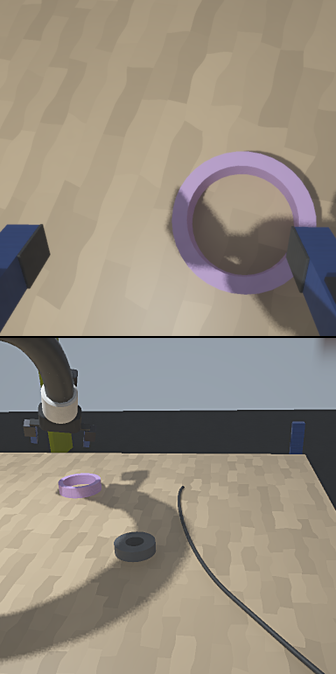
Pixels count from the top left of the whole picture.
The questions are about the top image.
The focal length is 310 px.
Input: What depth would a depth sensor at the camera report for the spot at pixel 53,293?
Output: 25.6 cm.
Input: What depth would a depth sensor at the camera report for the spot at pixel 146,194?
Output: 26.1 cm.
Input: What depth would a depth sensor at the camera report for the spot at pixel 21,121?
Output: 31.2 cm.
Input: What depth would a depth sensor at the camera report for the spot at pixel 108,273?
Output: 25.0 cm.
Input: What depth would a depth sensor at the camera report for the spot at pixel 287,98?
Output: 25.5 cm.
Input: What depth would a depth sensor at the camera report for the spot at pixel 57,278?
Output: 25.9 cm.
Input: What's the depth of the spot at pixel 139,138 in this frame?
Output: 27.7 cm.
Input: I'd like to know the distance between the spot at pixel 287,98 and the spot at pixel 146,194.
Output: 14.1 cm.
